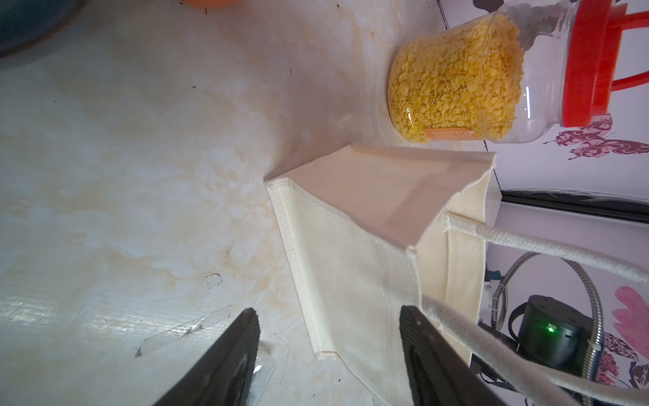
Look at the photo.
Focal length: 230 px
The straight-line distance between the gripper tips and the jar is 10.9 in.
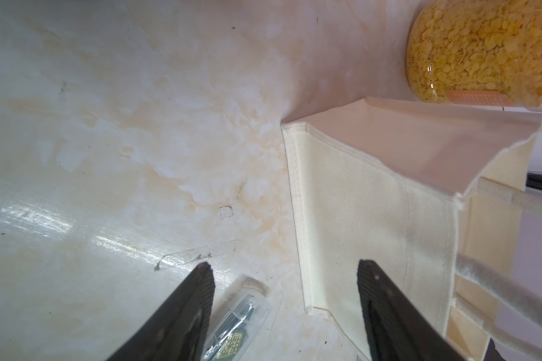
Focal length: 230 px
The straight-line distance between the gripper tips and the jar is 11.7 in.
